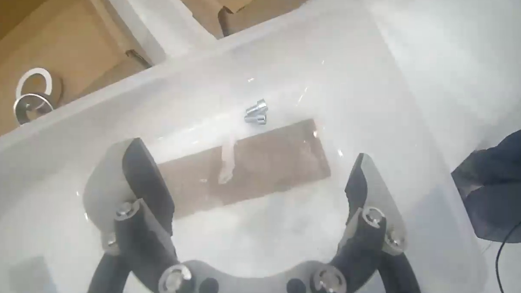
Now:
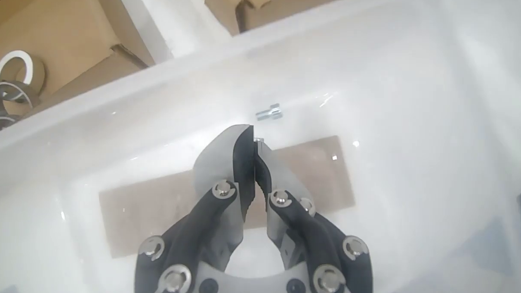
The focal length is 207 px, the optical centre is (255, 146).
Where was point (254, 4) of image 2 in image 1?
[232, 10]
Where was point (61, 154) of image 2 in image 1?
[81, 151]
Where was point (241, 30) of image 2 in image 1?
[223, 31]
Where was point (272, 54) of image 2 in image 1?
[252, 51]
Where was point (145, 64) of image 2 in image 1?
[149, 64]
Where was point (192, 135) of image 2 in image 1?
[192, 123]
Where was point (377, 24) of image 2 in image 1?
[336, 17]
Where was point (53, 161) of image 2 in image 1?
[74, 159]
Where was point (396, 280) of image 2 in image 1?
hidden
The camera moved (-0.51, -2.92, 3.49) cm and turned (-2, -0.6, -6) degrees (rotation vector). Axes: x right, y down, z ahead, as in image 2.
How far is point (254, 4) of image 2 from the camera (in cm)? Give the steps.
Match in image 1: (232, 10)
Lens distortion: small
With the camera's turn undone = (232, 10) rotated by (2, 0.6, 6) degrees = (249, -2)
Shift in y = -2 − 4 = -6 px, too small to triangulate
Estimated depth ≈ 12.1 cm
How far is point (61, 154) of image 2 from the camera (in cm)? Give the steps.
Match in image 1: (81, 151)
Lens distortion: too large to triangulate
Estimated depth ≈ 18.4 cm
